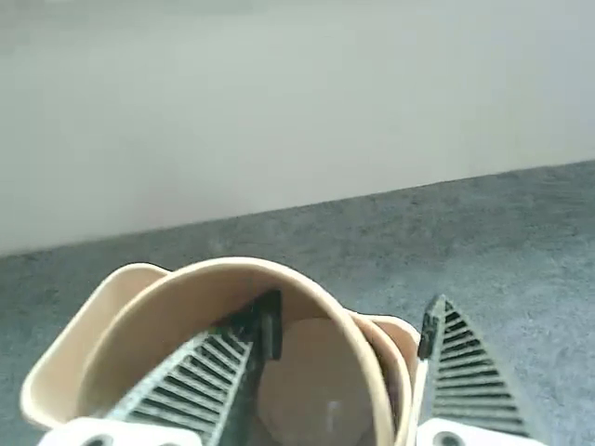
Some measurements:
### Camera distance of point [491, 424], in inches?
3.1

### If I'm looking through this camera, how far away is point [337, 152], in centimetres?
41.1

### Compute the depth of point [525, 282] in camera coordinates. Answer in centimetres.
35.8

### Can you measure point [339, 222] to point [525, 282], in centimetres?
17.6

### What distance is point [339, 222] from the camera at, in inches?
17.0

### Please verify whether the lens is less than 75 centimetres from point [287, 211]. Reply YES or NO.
YES

